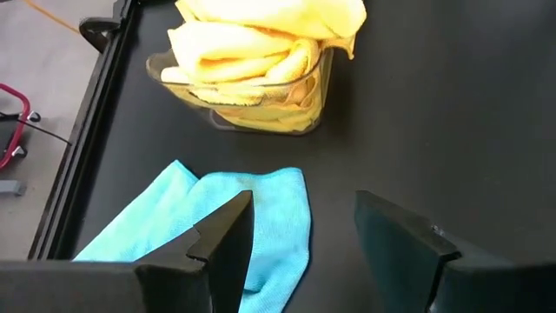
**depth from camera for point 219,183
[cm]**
Maybe 28.9 centimeters.

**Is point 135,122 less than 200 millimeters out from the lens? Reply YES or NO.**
NO

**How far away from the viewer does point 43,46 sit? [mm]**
Estimated at 2084 millimeters.

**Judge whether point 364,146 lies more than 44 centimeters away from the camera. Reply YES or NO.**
NO

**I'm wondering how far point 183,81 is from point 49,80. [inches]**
Around 90.2 inches.

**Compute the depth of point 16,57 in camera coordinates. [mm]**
It's about 2111 millimeters away.

